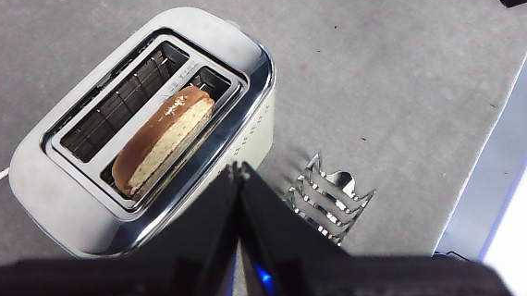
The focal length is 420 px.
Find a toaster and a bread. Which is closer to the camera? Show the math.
Toaster: pixel (61, 180), depth ≈ 35.9 cm
Bread: pixel (187, 111), depth ≈ 32.5 cm
Depths: 32.5 < 35.9
Closer: bread
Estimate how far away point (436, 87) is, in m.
0.58
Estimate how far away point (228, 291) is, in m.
0.11
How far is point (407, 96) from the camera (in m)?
0.58
